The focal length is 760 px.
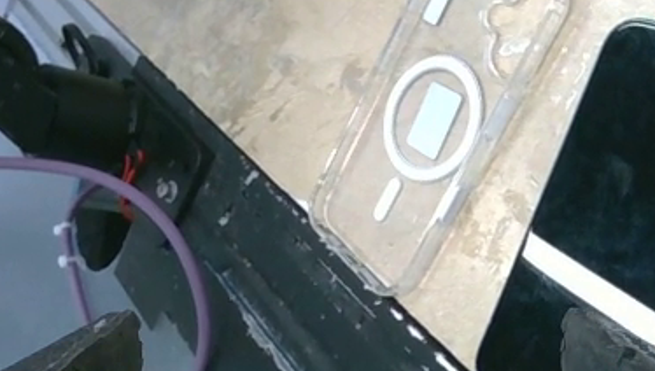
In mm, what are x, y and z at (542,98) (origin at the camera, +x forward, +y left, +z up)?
(297, -84, 33)

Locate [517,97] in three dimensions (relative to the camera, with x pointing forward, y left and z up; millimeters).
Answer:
(302, -75, 35)

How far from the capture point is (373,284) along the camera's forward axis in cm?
33.9

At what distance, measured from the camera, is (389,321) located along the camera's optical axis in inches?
13.16

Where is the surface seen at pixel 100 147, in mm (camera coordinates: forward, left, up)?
(485, 142, 23)

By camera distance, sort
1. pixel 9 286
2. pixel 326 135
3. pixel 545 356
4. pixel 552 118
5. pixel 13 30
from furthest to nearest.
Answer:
1. pixel 9 286
2. pixel 13 30
3. pixel 326 135
4. pixel 552 118
5. pixel 545 356

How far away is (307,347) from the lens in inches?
14.62

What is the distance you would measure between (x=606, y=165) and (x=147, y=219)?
30.9 centimetres

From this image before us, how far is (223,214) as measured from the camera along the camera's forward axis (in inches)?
17.21

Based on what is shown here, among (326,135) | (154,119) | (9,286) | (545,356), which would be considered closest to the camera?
(545,356)

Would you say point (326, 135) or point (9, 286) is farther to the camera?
point (9, 286)

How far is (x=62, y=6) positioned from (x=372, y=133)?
1.315 ft

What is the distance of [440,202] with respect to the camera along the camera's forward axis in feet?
1.060

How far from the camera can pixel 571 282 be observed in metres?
0.267

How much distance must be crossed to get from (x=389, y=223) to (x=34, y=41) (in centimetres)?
46.0

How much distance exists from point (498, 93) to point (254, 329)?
17.7 centimetres

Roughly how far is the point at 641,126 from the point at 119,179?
0.329 meters

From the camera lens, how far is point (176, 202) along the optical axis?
1.516ft

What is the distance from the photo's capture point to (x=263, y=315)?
0.398 meters

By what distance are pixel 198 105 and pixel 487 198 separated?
0.759ft

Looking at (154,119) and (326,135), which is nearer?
(326,135)

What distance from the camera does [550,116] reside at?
0.293 metres

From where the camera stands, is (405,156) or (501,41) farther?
(405,156)
